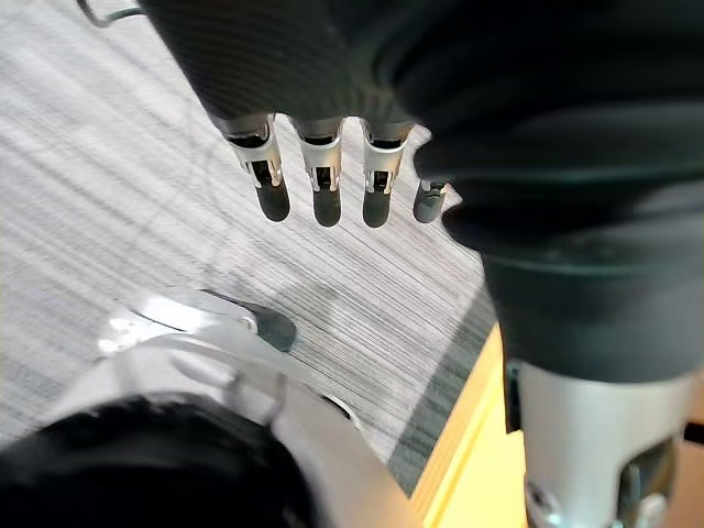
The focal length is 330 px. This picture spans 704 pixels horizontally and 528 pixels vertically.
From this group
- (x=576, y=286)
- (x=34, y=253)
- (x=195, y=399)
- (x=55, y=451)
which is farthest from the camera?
(x=34, y=253)

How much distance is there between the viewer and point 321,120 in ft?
0.336

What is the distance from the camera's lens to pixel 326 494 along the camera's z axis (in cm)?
11.8

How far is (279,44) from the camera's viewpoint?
6.3cm

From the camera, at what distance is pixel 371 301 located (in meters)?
0.622

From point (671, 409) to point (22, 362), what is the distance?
667mm

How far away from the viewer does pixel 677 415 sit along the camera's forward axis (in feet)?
0.158

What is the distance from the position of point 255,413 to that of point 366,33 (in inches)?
5.47

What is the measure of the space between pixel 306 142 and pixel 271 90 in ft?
0.199

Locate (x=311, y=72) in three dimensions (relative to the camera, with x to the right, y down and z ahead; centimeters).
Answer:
(-1.1, -4.3, 7.0)

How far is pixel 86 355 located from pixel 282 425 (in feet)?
1.660

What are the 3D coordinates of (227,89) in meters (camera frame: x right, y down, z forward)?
(-0.033, -0.046, 0.082)

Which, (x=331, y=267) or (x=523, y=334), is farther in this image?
(x=331, y=267)

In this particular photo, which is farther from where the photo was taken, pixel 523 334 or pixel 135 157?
pixel 135 157

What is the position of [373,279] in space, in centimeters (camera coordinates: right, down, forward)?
(2.1, 0.9, 62.6)

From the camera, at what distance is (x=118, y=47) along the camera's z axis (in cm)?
52.0

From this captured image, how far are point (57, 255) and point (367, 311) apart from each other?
0.483 m

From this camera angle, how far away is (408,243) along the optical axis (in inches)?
25.77

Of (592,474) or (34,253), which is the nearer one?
(592,474)

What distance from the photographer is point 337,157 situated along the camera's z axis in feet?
0.509

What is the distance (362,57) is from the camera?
0.061 meters

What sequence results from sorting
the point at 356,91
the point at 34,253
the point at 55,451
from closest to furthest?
the point at 356,91, the point at 55,451, the point at 34,253

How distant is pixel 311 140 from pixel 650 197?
0.118 m
